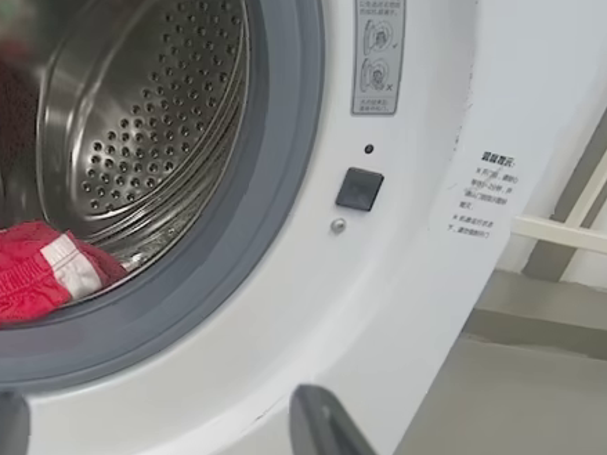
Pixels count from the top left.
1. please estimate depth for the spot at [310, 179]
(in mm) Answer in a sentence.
That's 386 millimetres.
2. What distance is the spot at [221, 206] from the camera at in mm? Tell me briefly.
Estimated at 392 millimetres.
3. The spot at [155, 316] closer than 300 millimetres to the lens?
No.
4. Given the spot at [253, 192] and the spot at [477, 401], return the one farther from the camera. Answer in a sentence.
The spot at [477, 401] is farther.
